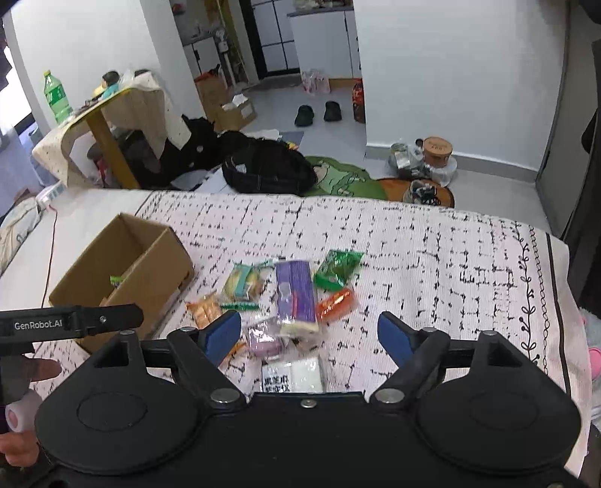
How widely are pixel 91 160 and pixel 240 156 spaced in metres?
1.069

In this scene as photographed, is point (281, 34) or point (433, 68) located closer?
point (433, 68)

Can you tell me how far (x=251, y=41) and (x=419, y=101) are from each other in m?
2.469

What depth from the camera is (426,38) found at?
817 millimetres

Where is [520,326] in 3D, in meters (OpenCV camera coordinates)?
(0.240, 0.089, 0.240)

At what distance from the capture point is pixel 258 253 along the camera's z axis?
1.363ft

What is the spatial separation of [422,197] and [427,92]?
510 millimetres

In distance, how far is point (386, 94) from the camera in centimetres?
108.3

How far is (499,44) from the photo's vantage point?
2.265 feet

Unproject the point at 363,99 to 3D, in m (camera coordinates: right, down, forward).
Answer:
(0.327, -0.888, 1.491)

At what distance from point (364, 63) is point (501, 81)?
1.995 feet

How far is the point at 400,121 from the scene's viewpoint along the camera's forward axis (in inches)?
45.72

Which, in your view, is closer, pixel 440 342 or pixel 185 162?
pixel 440 342

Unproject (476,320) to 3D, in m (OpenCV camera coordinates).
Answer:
(0.188, 0.082, 0.267)

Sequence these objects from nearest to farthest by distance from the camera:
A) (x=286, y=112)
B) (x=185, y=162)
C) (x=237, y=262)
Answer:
(x=237, y=262) → (x=185, y=162) → (x=286, y=112)

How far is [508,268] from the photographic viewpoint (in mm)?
290

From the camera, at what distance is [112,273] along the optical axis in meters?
0.403

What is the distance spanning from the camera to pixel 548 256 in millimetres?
288

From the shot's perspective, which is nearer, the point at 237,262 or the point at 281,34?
the point at 237,262

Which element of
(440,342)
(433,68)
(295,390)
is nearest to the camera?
(440,342)

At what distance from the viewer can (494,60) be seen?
75.4cm

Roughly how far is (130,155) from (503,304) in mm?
1780

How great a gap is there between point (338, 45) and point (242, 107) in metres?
1.010
